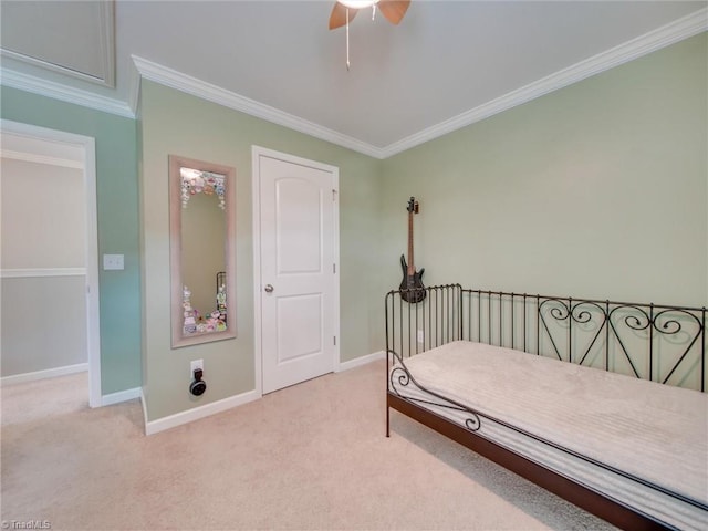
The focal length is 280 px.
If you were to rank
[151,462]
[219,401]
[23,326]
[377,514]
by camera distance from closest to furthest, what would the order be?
[377,514] → [151,462] → [219,401] → [23,326]

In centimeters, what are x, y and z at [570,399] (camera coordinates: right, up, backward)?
(104, -65, -133)

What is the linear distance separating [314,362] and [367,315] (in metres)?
0.82

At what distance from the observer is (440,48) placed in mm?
1691

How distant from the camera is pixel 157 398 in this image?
1.88 m

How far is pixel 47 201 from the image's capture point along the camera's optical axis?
113 inches

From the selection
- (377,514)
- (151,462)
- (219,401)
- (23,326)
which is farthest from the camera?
(23,326)

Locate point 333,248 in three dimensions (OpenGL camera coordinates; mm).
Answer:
(-213, 178, -2867)

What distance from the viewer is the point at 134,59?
5.73 ft

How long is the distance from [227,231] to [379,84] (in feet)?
5.24

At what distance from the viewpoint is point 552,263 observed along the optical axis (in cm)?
199

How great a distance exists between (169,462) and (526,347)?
8.17 ft

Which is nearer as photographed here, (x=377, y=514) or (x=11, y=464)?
(x=377, y=514)

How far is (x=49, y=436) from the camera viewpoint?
1841mm

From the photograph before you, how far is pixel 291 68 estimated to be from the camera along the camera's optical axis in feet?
6.07

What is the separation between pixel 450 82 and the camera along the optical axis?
6.60ft

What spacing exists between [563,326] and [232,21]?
281cm

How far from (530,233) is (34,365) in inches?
185

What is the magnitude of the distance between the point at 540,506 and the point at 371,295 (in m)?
2.19

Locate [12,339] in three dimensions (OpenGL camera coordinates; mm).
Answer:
(-3270, -705, -2641)

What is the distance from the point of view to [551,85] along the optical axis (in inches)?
77.0

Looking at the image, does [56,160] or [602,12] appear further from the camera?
[56,160]

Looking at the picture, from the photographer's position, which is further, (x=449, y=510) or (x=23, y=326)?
(x=23, y=326)
